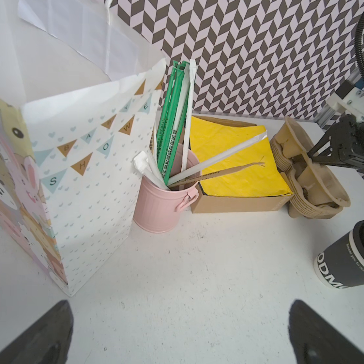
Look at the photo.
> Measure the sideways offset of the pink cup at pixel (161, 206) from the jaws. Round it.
Left 0.02 m.
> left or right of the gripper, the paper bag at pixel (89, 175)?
Left.
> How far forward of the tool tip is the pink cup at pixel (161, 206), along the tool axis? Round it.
0.22 m.
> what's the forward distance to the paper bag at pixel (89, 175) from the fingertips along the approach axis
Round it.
0.09 m.
